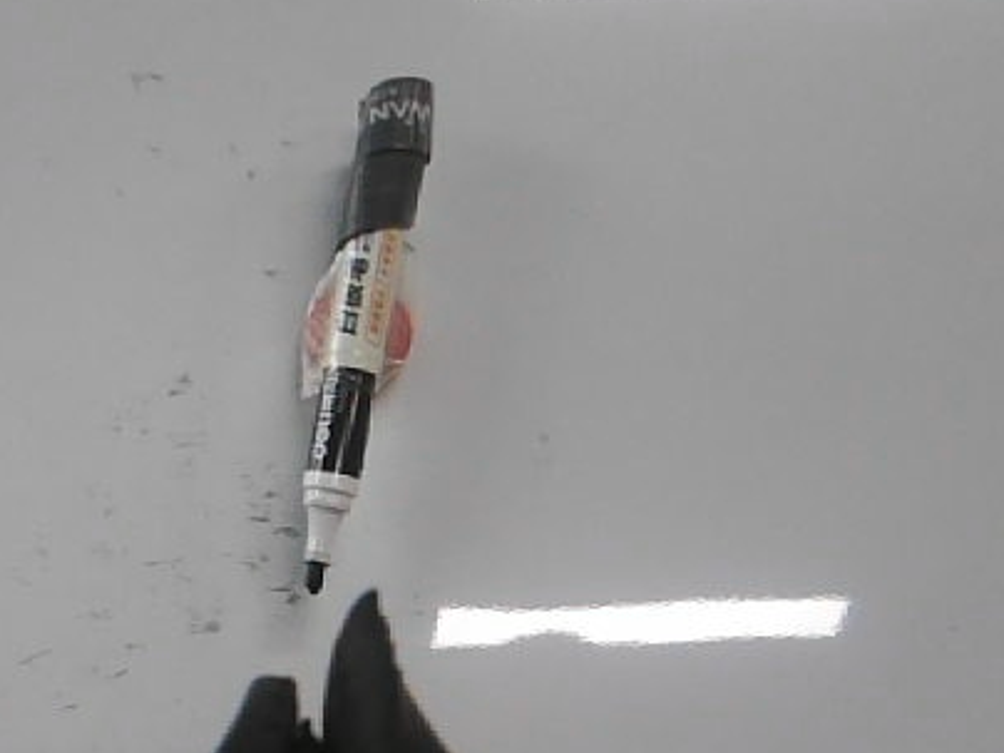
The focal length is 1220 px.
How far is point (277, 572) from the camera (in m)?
0.334
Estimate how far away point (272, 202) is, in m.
0.354
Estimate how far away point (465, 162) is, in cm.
35.6
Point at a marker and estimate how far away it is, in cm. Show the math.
Location: (393, 115)
Edges: (317, 593), (403, 78)
Apparent size = √((403 - 317)² + (593 - 78)²) = 522 px
True size ≈ 13.9 cm
Depth = focal length · true size / apparent size = 1220 · 13.9 / 522 = 32.5 cm
